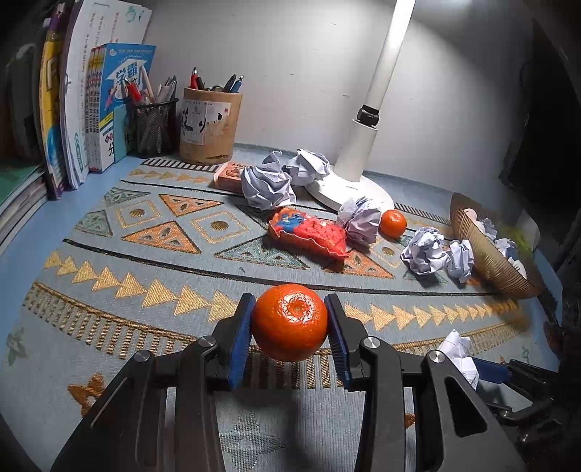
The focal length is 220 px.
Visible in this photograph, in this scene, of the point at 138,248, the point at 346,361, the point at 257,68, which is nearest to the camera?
the point at 346,361

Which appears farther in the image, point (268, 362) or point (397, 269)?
point (397, 269)

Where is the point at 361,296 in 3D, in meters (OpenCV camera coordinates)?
(0.067, 0.050, 0.193)

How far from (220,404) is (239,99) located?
364 mm

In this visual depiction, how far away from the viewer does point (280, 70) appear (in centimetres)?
30.3

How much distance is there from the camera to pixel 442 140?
1.219ft

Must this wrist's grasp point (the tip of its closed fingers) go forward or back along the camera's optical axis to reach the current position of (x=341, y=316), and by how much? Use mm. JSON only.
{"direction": "back", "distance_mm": 34}

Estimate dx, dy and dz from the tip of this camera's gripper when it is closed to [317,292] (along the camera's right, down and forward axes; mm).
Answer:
(25, 8, 55)

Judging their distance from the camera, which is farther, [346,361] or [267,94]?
[267,94]

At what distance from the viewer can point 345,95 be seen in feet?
1.086

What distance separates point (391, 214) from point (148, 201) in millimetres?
306

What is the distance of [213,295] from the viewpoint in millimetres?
160

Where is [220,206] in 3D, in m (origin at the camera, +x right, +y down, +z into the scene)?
(-0.077, -0.041, 0.246)

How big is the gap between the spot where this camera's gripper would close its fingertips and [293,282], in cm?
5.8

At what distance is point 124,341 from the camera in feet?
0.358

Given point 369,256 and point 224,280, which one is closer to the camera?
point 224,280

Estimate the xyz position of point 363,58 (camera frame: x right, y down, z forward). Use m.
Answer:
(0.134, -0.327, 0.280)

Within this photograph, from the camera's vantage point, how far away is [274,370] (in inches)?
4.99

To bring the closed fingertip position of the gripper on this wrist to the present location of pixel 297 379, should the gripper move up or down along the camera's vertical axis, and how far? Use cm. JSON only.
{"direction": "down", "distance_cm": 5.4}

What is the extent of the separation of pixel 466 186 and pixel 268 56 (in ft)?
1.833

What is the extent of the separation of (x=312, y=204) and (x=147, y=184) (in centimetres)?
22.9

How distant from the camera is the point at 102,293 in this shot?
128 mm

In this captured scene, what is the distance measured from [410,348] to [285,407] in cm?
11.8

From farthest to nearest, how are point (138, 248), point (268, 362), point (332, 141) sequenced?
1. point (332, 141)
2. point (138, 248)
3. point (268, 362)

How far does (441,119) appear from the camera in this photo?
341 millimetres

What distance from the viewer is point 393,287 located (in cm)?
21.0

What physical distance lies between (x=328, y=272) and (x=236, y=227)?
0.102 metres
